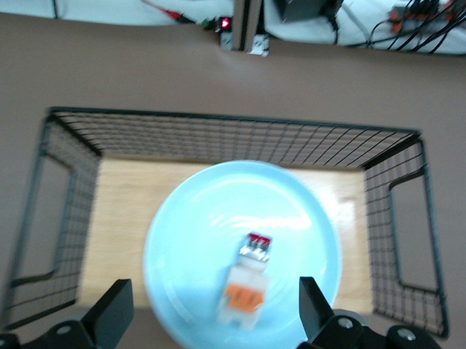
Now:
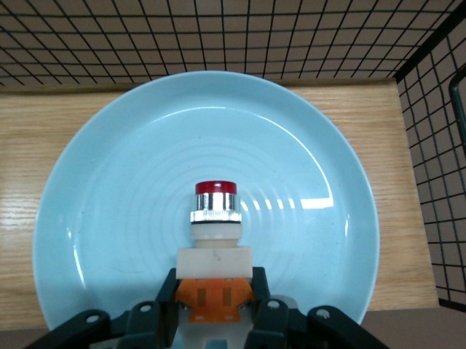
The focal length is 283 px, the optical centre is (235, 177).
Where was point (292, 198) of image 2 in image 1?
[292, 244]
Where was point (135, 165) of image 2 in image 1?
[201, 216]
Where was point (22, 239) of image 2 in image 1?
[128, 253]
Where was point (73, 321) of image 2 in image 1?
on the gripper
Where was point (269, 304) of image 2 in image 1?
on the gripper
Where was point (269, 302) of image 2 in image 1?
on the gripper
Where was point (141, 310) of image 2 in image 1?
on the gripper
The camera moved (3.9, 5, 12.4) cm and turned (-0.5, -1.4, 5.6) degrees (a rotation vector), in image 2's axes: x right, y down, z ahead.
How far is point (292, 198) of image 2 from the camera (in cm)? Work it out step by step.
Same point in image 1: (292, 244)
Lens distortion: small
With the camera's turn undone = (292, 244) rotated by (0.5, 1.4, -5.6) degrees = (305, 236)
Parallax in y = 236 - 198 = 38 px
Pixels from centre = 236 - 177 = 59 px
Depth = (focal length * move down - pixels from centre * move ahead) / parallax = (283 * 5 - 59 * 12.4) / 38 = (1415 - 731.6) / 38 = 683.4 / 38 = 18.0 cm
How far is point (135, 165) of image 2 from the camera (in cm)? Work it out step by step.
Same point in image 1: (201, 216)
Lens distortion: small
With the camera's turn undone = (201, 216) rotated by (0.5, 1.4, -5.6) degrees = (212, 216)
Parallax in x = 212 - 135 = 77 px
Pixels from centre = 212 - 235 = -23 px
Depth = (focal length * move right - pixels from centre * move ahead) / parallax = (283 * 3.9 - (-23) * 12.4) / 77 = (1103.7 - (-285.2)) / 77 = 1388.9 / 77 = 18.0 cm
